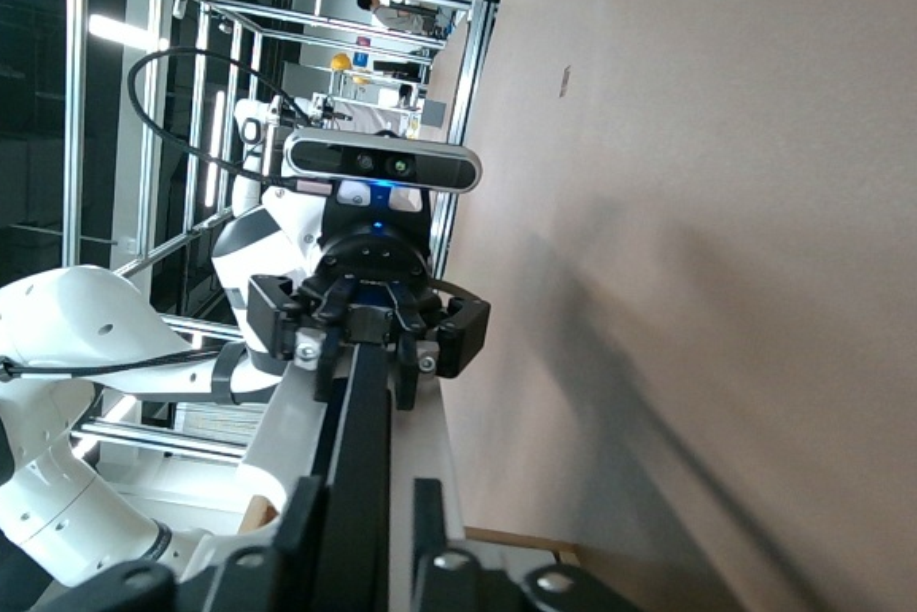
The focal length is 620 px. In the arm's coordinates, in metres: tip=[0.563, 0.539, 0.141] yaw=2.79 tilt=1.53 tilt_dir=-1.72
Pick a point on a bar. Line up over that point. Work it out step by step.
Bar: pixel (364, 431)
Going straight down, the gripper lands at: (887, 585)
Gap right in the picture ≈ 0.006 m, ignoring height (the point only appears left of the landing spot because of the viewpoint)
Gap up in the picture ≈ 0.031 m
Picture right, in the arm's axes = (cos(yaw), sin(yaw)) = (cos(2.79), sin(2.79)) = (-0.939, 0.344)
Picture up, in the arm's axes = (-sin(yaw), cos(yaw)) = (-0.344, -0.939)
Move = gap right * picture right + gap up * picture up = 0.006 * (-0.939, 0.344) + 0.031 * (-0.344, -0.939) = (-0.016, -0.027) m
Goal = tip + move = (0.563, 0.539) + (-0.016, -0.027) = (0.547, 0.512) m
Distance to move = sqrt((-0.016)^2 + (-0.027)^2) = 0.031 m
Lined up to begin with (within 0.02 m)? 0.031 >= 0.02, so no
